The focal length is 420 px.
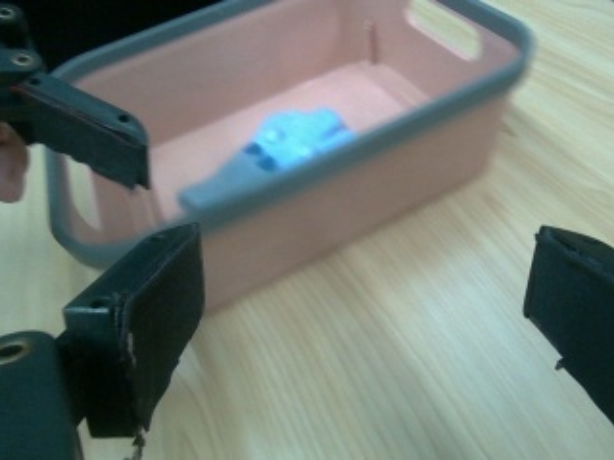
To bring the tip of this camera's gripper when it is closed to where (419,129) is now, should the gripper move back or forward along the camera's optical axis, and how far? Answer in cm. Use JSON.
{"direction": "forward", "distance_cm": 9.3}

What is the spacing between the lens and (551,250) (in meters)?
0.077

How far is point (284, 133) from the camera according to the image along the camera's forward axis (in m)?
0.299

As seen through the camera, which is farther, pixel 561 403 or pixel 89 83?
pixel 89 83

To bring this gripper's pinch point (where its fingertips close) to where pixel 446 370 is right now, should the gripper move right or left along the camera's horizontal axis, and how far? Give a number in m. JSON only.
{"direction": "right", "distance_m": 0.058}

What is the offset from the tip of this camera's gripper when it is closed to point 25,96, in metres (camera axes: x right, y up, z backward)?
(-0.098, 0.047, -0.017)

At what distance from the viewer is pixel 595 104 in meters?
0.304

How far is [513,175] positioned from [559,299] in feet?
0.750

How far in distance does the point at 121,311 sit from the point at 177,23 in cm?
29.7

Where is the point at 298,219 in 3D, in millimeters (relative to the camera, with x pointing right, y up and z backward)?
(-4, 6, -221)

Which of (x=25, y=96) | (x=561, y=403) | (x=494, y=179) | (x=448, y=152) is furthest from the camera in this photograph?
(x=494, y=179)

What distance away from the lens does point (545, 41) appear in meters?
0.362

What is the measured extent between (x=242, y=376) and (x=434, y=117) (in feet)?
0.553

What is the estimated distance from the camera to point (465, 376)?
206 millimetres

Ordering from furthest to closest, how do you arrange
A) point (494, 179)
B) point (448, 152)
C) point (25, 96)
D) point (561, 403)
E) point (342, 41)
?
point (342, 41) > point (494, 179) > point (448, 152) > point (561, 403) > point (25, 96)

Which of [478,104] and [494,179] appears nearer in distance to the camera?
[478,104]

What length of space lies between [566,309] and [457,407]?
146 millimetres

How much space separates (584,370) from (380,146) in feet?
0.486

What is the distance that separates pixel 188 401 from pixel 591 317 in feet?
0.679

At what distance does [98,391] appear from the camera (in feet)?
0.218

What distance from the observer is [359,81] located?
1.197 feet

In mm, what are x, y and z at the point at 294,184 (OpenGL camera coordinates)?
(-6, 21, -194)

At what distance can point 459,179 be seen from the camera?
0.886ft

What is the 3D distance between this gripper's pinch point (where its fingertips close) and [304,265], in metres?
0.152

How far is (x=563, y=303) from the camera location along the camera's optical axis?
0.074 meters

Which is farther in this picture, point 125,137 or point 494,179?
point 494,179

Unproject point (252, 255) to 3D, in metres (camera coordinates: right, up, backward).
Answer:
(-0.029, -0.014, -0.227)
